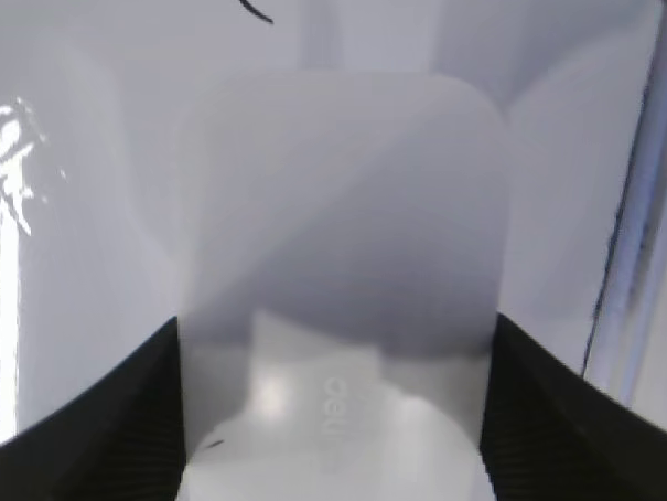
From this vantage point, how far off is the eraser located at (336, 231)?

approximately 10.2 cm

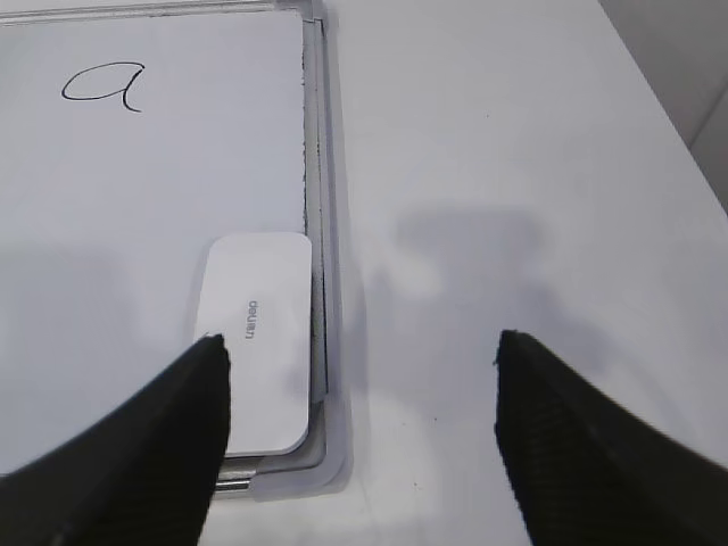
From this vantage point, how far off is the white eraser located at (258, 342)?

approximately 29.1 cm

